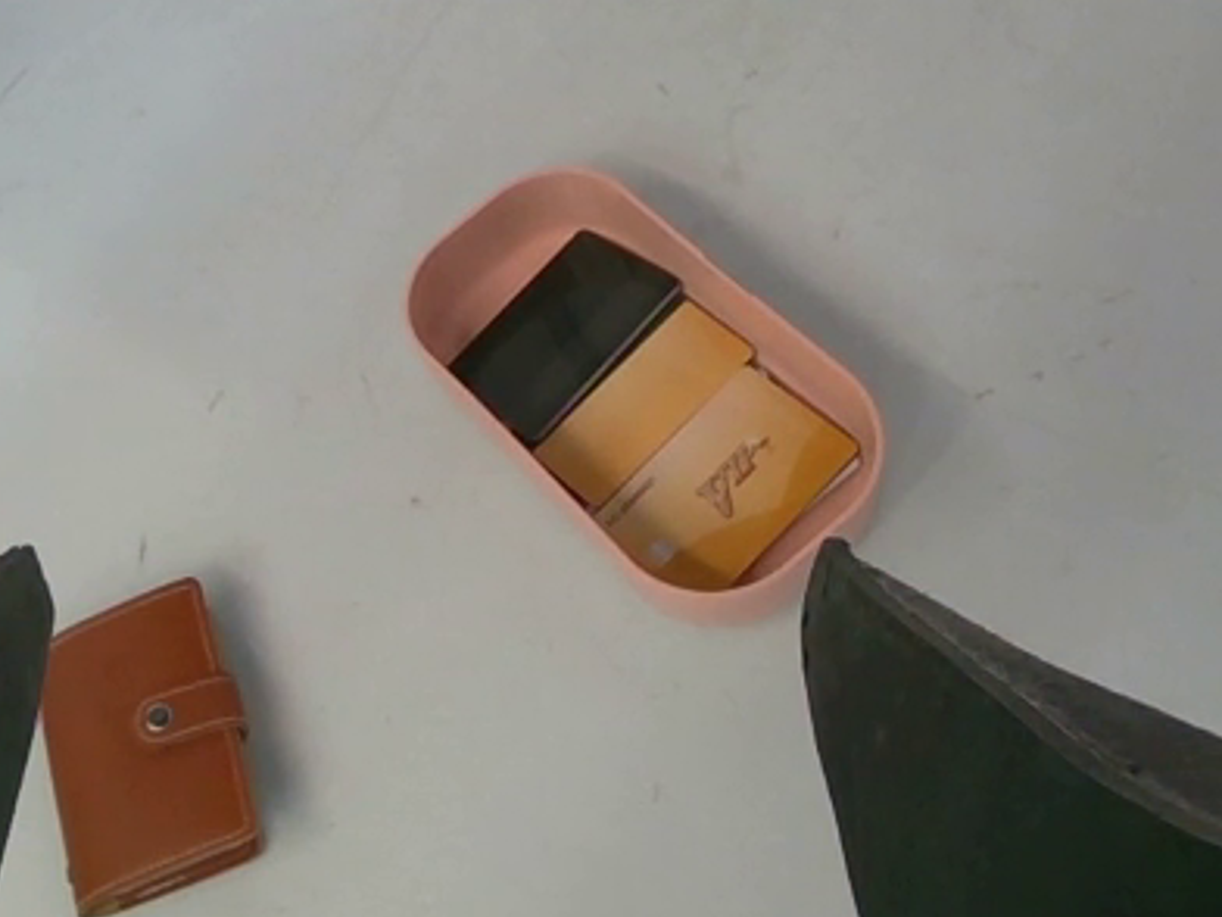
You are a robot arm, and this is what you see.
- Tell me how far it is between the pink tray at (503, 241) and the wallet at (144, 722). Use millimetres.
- Around 231 millimetres.
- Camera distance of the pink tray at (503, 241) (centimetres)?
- Around 54.3 centimetres.
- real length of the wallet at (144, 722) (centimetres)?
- Around 10.6 centimetres.
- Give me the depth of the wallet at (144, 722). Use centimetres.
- Around 48.2 centimetres.
